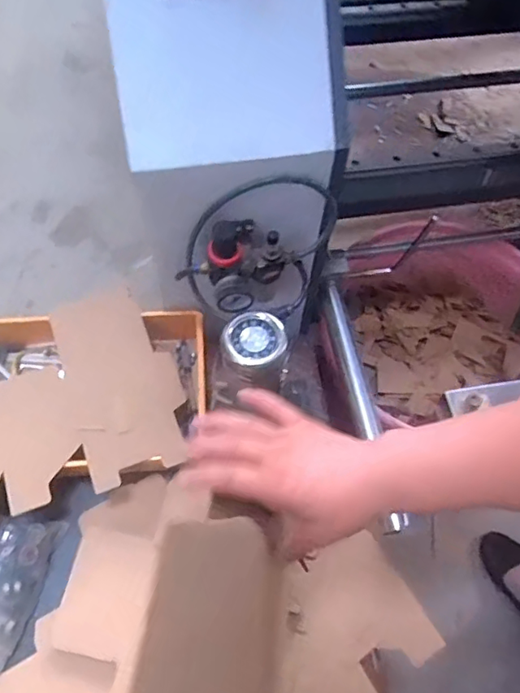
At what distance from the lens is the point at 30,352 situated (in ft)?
2.618

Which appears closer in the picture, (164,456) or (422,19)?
(164,456)

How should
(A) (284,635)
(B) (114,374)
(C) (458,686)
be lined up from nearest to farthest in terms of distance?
(A) (284,635)
(B) (114,374)
(C) (458,686)

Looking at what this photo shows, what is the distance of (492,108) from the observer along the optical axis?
1713mm

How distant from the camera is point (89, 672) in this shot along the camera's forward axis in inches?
23.69

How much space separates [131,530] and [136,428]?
0.125m

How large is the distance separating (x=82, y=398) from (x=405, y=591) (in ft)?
1.502

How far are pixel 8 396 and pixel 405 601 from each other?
0.546 meters

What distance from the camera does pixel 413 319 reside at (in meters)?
1.014

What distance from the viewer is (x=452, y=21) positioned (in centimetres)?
110.8

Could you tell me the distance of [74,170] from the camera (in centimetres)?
164.7

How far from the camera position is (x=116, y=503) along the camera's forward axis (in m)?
0.686

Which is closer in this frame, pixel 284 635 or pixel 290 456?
pixel 290 456

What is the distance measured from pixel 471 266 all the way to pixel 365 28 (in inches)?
20.00

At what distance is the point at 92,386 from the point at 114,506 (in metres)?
0.153

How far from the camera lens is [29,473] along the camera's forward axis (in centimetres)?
65.0

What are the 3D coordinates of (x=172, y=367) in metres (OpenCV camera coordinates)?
(-0.116, 0.028, 0.727)

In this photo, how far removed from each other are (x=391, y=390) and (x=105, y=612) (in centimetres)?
55.5

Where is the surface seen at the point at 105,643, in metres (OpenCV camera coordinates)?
(-0.173, 0.331, 0.615)

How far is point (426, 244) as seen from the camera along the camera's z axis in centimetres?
96.5

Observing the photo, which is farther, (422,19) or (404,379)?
(422,19)

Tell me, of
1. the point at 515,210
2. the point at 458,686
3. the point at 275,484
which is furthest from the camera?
the point at 458,686

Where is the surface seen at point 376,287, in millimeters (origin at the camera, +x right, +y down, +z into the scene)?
(225, -115, 1064)
